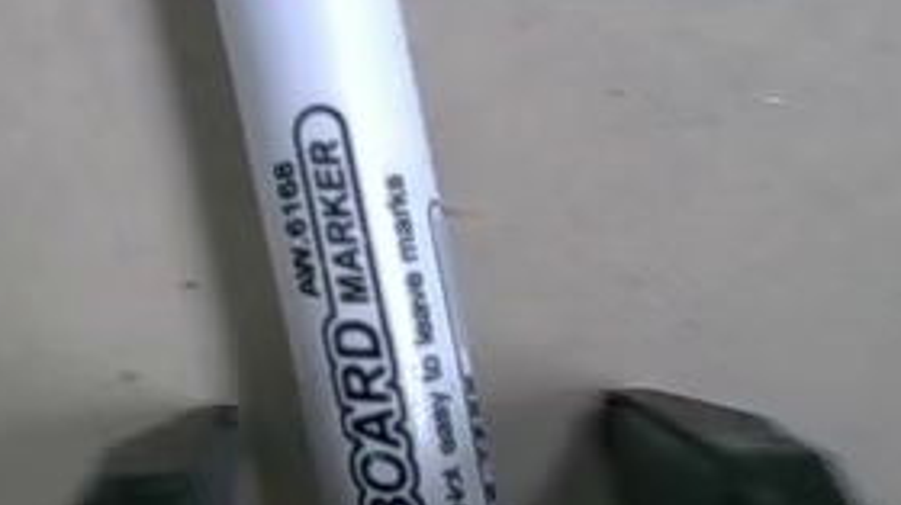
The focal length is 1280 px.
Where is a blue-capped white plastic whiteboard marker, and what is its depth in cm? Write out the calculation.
Location: (374, 422)
Edge pixels: (310, 438), (476, 402)
Apparent size = √((476 - 310)² + (438 - 402)²) = 170 px
Actual size ≈ 1.4 cm
Distance from the camera = focal length × actual size / apparent size = 1280 × 1.4 / 170 = 10.5 cm
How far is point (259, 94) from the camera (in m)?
0.099
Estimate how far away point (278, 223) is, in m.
0.103
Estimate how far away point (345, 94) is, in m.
0.098
